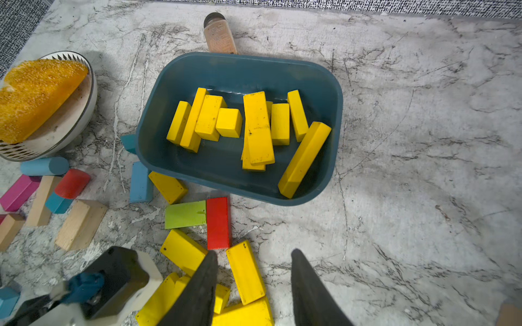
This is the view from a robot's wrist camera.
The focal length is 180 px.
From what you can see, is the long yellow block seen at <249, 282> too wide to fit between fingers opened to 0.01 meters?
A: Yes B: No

A

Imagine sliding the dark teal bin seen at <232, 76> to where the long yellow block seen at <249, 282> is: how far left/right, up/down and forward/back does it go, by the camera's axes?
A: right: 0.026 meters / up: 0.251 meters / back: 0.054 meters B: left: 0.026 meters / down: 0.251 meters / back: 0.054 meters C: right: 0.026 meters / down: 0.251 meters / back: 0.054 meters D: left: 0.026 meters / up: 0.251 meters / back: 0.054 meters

C

